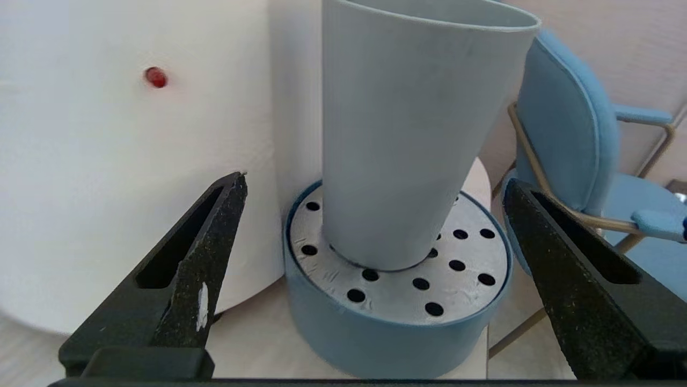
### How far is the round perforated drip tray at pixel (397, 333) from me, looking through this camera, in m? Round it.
Looks like 0.15 meters.

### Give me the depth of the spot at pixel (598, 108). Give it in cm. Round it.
Roughly 51 centimeters.

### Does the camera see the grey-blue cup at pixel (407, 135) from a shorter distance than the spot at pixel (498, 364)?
Yes.

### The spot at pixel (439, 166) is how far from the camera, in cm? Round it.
It's 13 centimeters away.

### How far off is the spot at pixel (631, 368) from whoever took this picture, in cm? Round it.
The spot at pixel (631, 368) sits about 7 centimeters away.

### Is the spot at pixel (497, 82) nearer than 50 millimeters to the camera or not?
No.

